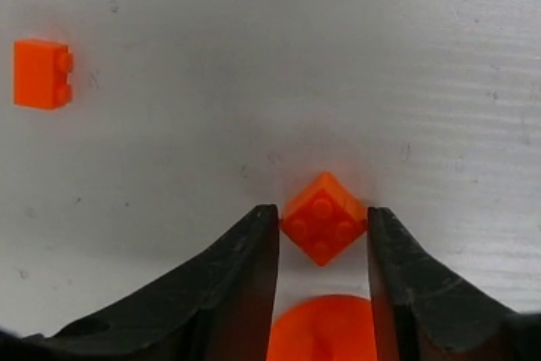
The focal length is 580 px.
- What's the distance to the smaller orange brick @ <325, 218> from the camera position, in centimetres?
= 14.5
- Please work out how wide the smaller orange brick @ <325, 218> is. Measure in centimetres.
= 1.8
